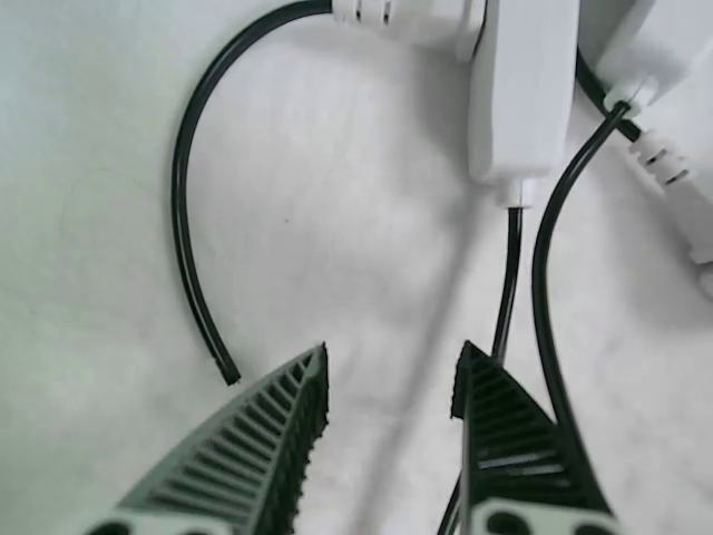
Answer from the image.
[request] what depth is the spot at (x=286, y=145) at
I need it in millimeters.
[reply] around 151 millimeters
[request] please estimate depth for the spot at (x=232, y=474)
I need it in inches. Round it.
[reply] around 3 inches
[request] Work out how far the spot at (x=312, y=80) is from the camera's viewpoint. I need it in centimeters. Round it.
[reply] around 15 centimeters
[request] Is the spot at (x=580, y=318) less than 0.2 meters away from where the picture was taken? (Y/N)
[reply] Y
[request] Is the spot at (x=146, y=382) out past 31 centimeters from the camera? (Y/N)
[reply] N
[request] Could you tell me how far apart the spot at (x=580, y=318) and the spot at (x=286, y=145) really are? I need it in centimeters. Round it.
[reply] around 10 centimeters
